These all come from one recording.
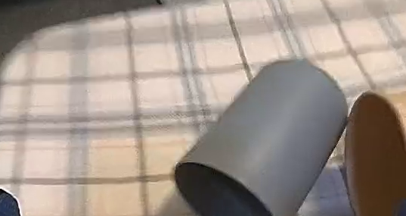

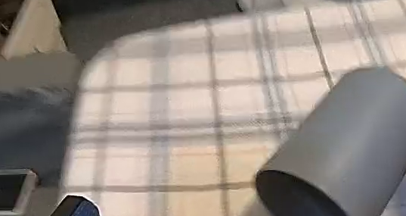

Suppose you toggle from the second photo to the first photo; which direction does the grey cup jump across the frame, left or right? left
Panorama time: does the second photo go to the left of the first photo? yes
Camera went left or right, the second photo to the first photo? right
